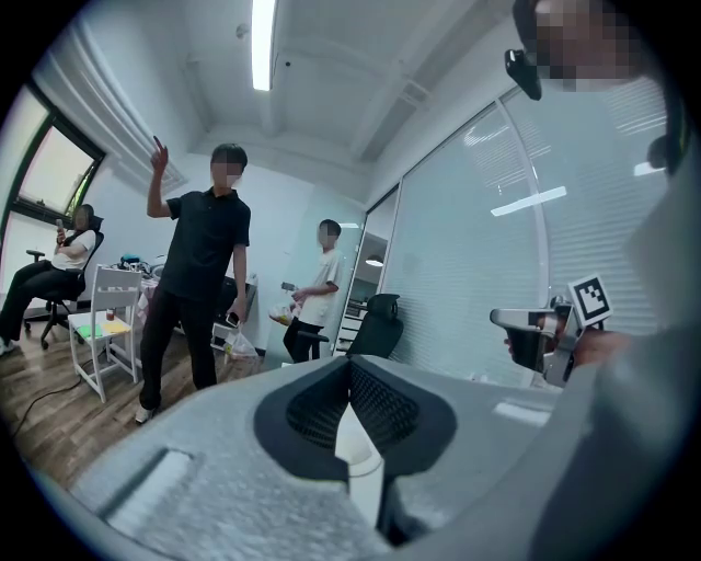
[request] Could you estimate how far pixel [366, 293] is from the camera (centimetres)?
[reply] Pixel [366, 293] sits about 168.7 cm away.
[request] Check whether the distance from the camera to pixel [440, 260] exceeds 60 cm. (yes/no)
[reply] Yes
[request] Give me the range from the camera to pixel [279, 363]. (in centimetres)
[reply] About 194.0 cm from the camera.
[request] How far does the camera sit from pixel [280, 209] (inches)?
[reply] Estimated at 83.6 in.
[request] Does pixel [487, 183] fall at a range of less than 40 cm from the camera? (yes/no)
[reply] No
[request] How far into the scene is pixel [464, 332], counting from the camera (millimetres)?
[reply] About 597 mm from the camera.
